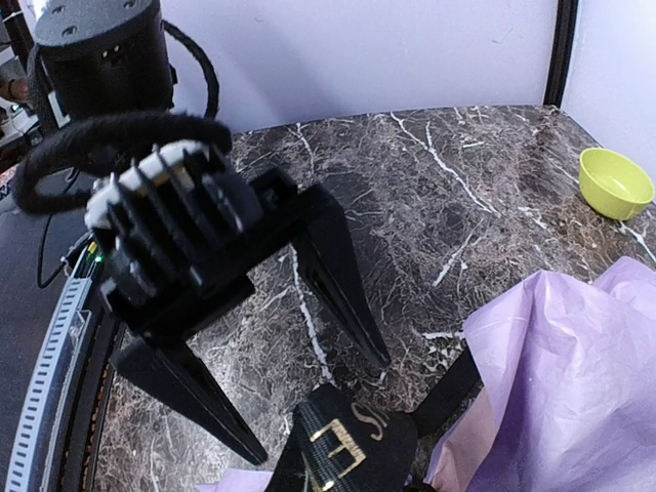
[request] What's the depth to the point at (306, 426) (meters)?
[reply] roughly 0.08 m
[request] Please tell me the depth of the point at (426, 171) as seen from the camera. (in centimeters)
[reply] roughly 44 cm
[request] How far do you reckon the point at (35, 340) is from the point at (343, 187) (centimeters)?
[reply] roughly 44 cm
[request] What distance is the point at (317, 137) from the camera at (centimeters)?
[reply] roughly 53 cm
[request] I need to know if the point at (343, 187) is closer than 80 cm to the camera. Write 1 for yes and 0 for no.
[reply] 1
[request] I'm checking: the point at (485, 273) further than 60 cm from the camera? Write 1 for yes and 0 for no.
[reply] 0
